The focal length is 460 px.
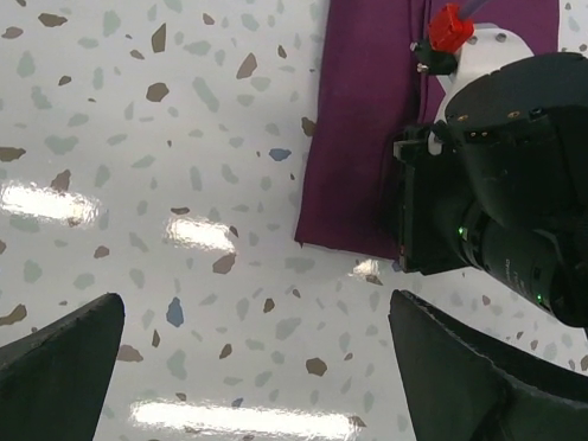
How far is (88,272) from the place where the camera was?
0.325 meters

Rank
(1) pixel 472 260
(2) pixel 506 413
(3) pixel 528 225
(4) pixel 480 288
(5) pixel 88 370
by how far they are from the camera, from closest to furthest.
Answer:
(2) pixel 506 413 < (5) pixel 88 370 < (3) pixel 528 225 < (1) pixel 472 260 < (4) pixel 480 288

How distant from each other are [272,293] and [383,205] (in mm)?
121

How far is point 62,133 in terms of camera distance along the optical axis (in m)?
0.331

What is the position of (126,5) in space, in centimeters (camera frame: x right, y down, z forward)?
(-13.2, -17.0, 35.9)

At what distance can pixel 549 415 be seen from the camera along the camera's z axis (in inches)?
2.54

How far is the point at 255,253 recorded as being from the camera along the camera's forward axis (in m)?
0.371

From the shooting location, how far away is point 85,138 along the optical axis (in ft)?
1.103

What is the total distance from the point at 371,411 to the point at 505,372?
0.335 m

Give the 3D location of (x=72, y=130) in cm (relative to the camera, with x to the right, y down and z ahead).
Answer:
(-16.2, -6.6, 33.3)

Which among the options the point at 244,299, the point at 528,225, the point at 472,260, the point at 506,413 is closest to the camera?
the point at 506,413

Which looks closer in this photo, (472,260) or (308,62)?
(472,260)

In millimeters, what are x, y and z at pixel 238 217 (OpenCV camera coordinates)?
(-44, -2, 370)

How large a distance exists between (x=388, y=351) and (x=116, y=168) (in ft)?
0.884

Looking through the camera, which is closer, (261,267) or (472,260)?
(472,260)

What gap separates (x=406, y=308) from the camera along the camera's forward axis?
0.131 meters

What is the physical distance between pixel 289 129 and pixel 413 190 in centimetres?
14.2

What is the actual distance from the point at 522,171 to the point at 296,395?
25.9 cm

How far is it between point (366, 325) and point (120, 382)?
202mm

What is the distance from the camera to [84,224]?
0.328 metres

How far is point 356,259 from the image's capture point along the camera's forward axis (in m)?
0.402

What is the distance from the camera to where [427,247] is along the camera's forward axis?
30.6cm
